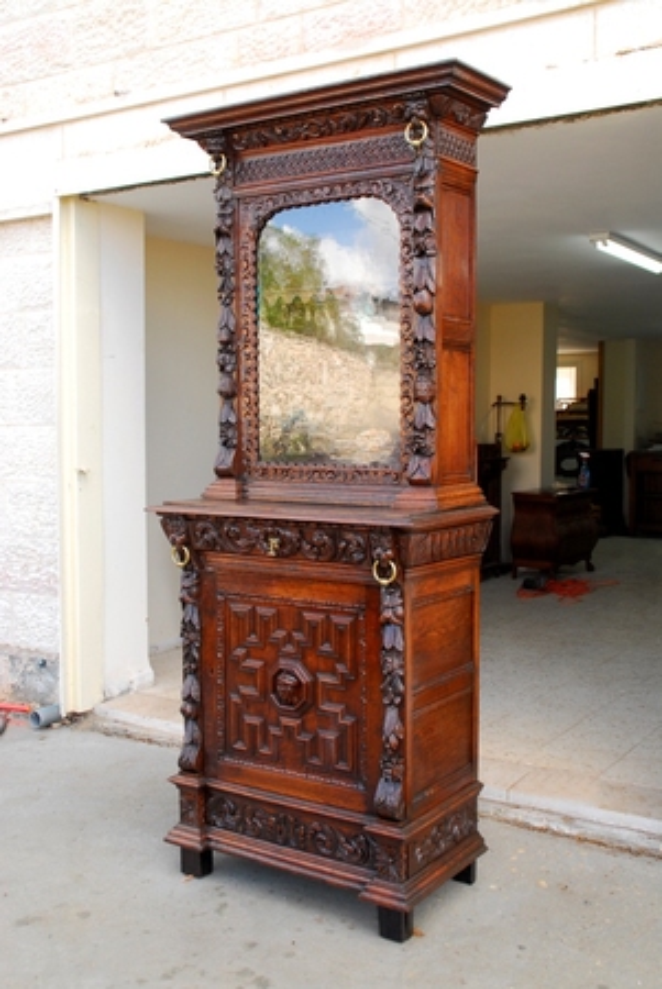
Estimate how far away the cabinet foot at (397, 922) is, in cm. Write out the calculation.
Endpoints: (395, 909), (395, 942)
True size ≈ 9.3 cm
Size in the image = 942 - 909 = 33 px
Focal length ≈ 1020 px
Depth = focal length × true size / size in the image = 1020 × 9.3 / 33 = 287.5 cm
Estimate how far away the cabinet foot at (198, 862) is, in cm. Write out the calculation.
Endpoints: (180, 862), (213, 862)
True size ≈ 10.3 cm
Size in the image = 213 - 180 = 33 px
Depth = focal length × true size / size in the image = 1020 × 10.3 / 33 = 318.4 cm
